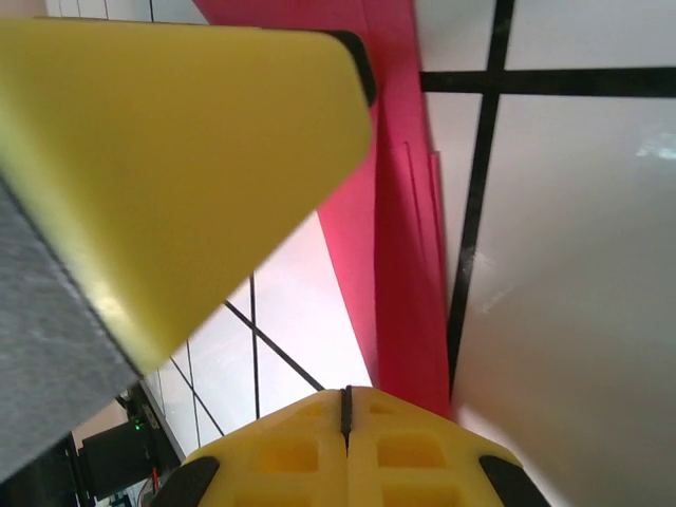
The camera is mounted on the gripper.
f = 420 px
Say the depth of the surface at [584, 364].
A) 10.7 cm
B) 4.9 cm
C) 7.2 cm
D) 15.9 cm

C

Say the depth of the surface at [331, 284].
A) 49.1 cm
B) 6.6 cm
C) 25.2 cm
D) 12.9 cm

D

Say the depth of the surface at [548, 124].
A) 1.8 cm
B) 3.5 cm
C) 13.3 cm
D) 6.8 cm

D

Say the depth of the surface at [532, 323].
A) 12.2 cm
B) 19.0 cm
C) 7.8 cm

C

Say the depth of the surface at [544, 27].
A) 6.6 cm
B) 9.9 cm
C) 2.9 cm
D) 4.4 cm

A

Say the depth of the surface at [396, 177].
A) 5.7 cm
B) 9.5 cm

B

